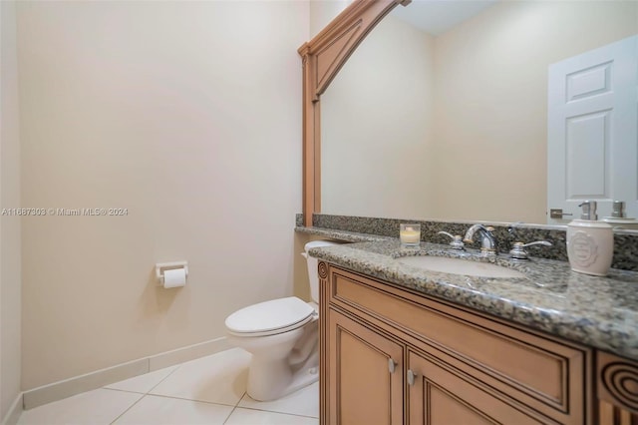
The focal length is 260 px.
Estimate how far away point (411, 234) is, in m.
1.133
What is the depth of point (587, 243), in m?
0.656
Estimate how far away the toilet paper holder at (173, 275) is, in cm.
159.5
